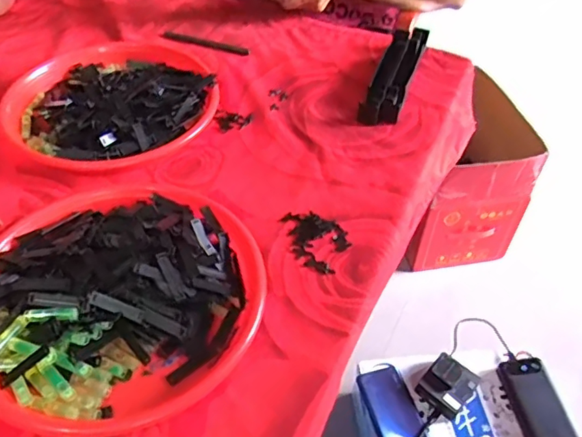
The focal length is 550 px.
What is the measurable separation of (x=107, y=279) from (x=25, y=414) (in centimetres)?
11.7

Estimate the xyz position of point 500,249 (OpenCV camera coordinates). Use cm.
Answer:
(46.4, 6.9, 121.2)

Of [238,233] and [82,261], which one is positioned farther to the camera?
[238,233]

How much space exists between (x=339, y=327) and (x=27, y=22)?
2.289 feet

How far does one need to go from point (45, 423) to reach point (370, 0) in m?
0.76

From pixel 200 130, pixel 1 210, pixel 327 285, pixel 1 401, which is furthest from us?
pixel 200 130

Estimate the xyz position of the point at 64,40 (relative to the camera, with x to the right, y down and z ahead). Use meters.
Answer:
(-0.331, -0.260, 0.800)

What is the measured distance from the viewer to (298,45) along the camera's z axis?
783mm

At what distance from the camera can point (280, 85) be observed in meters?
0.72

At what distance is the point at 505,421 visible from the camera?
2.846 feet

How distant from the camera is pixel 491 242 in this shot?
1187 millimetres

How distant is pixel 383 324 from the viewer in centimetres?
115.5

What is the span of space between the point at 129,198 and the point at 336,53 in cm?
37.4

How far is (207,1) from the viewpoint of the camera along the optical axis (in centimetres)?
86.0

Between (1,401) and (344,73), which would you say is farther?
(344,73)

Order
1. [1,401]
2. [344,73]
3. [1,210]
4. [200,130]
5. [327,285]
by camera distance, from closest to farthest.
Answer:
[1,401] < [327,285] < [1,210] < [200,130] < [344,73]

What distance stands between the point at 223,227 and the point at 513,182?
2.278 feet

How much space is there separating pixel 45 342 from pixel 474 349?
29.65 inches

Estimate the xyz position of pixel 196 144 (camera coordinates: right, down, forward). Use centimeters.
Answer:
(-11.1, -8.7, 64.3)

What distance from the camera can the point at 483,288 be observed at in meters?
1.24

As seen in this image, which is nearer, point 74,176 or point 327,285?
point 327,285

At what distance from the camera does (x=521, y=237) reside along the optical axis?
3.688 feet

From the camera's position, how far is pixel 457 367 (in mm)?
873
